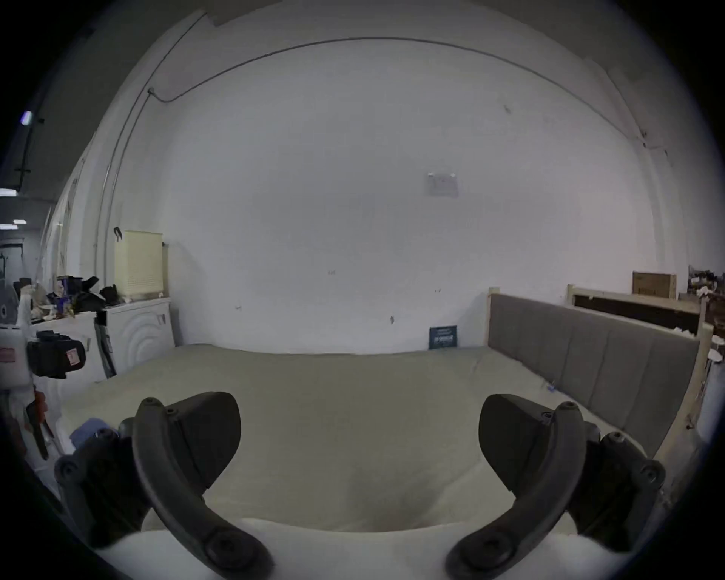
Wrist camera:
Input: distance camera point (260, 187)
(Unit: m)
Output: Estimated at 1.180 metres.
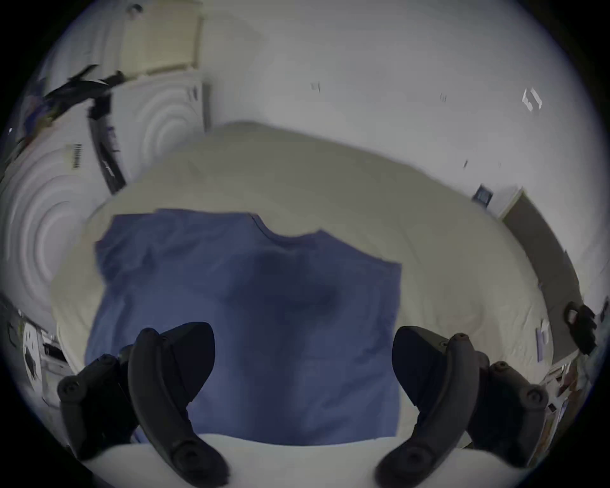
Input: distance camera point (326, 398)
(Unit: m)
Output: Estimated at 0.166 metres.
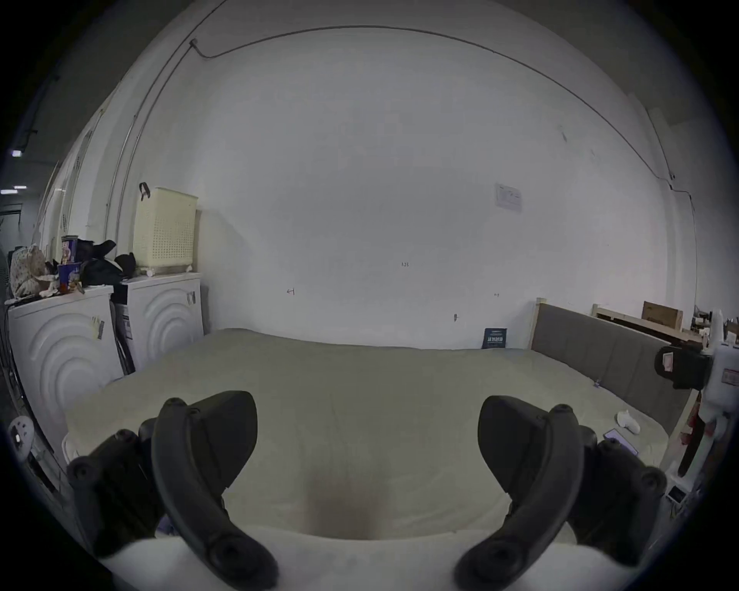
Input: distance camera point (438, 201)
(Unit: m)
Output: Estimated at 1.137 metres.
